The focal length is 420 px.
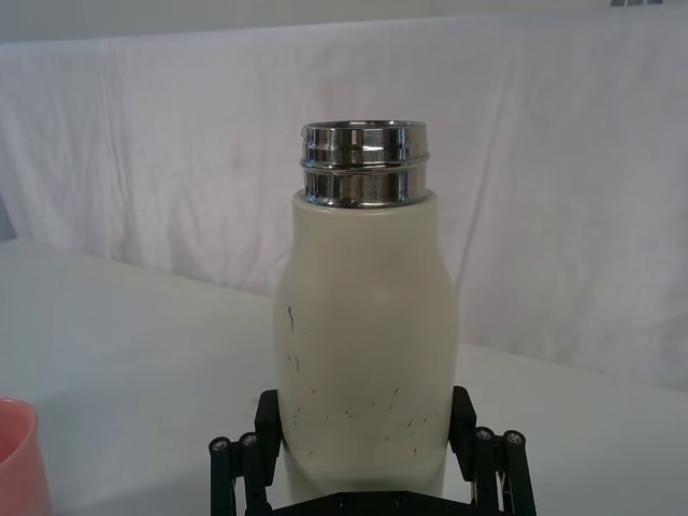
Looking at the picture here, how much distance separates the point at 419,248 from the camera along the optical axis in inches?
4.96

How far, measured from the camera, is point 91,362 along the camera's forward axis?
15.49 inches

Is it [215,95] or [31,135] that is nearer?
[215,95]

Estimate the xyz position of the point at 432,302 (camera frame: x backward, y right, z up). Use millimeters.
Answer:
(-132, 26, -12)

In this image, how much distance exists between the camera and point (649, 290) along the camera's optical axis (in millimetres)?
400

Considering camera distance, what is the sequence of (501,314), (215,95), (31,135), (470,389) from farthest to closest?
(31,135) → (215,95) → (501,314) → (470,389)

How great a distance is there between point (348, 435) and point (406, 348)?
0.037m

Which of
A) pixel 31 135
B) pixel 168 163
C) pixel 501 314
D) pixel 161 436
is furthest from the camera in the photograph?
pixel 31 135

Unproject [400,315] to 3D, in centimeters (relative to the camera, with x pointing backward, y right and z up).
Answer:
(-12.6, 1.6, -1.5)

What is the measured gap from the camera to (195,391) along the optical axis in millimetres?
357

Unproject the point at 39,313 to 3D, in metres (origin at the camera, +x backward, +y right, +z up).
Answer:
(-0.479, -0.352, -0.056)

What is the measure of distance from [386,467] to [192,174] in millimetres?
537

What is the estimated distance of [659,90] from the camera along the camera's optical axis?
0.350m

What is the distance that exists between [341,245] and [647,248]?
389 mm

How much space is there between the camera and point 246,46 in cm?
49.5

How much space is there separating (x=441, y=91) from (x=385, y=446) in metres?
0.370

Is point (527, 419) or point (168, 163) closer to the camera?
point (527, 419)

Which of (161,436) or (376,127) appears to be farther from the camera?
(161,436)

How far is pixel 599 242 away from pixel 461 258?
5.19 inches

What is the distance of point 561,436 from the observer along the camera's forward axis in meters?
0.310

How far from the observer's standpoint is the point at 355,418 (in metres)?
0.137

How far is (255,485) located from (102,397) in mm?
274

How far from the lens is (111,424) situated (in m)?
0.320
